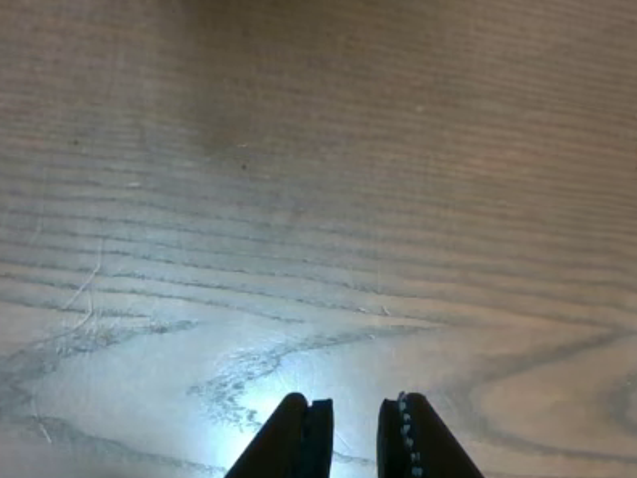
What's the 3D distance the surface at [304, 181] to the surface at [94, 90]? [mm]
Somewhere around 86 mm.
Is the surface at [304, 181] further back in the scene than the surface at [636, 335]? (Y/N)
N
How far does the camera sit from the surface at [224, 227]? [mm]
Somewhere near 218 mm.
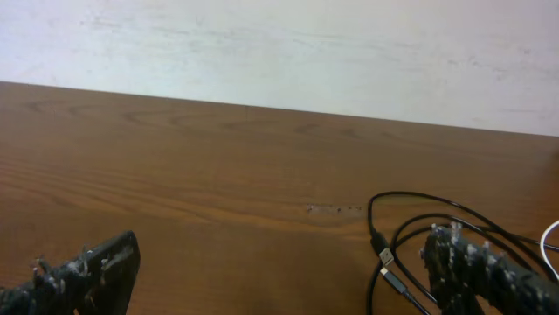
What's the 3D distance the surface at [25, 245] to the surface at [273, 97]? [mm]
Somewhere around 455 mm.
Is the surface at [183, 287] further back in the scene than the surface at [16, 94]? (Y/N)
N
How far does the camera sit from the surface at [307, 289]? [mm]
Somewhere near 264 mm.
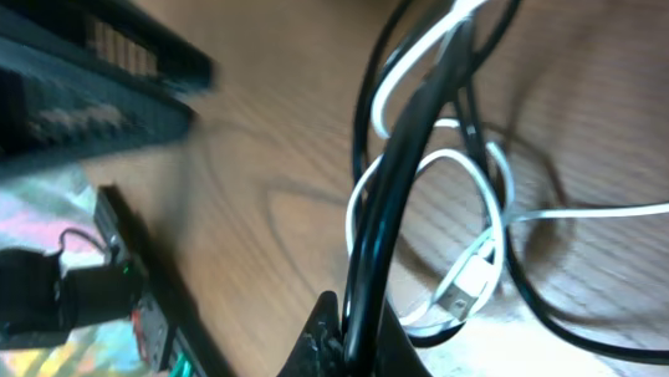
What's the 3D distance the surface at [614, 18] to the surface at [296, 179]? [mm]
Somewhere around 199 mm.
Is the surface at [578, 20] further back in the scene than the surface at [296, 179]? (Y/N)
N
How far does the camera sit from the surface at [26, 311]? [mm]
Somewhere near 359 mm.
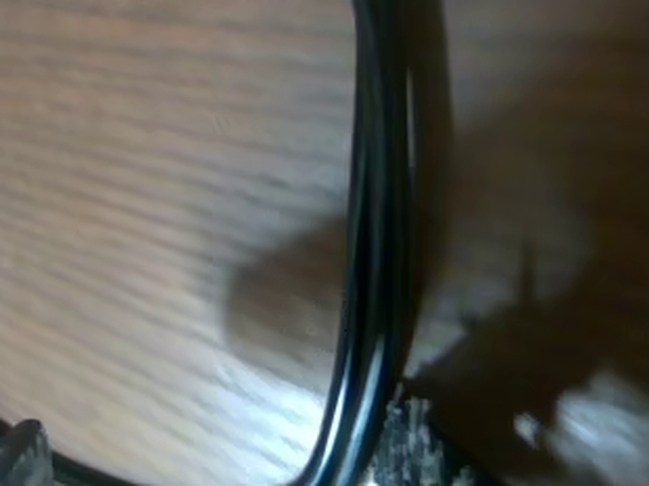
What's the 3D distance the surface at [512, 372] to the surface at [526, 324]? [mm]
Somewhere around 7 mm.
Is the surface at [111, 422] further back in the scene than the surface at [526, 324]? (Y/N)
Y
How far does the camera sit from the surface at [88, 414]? [mm]
Somewhere near 133 mm.
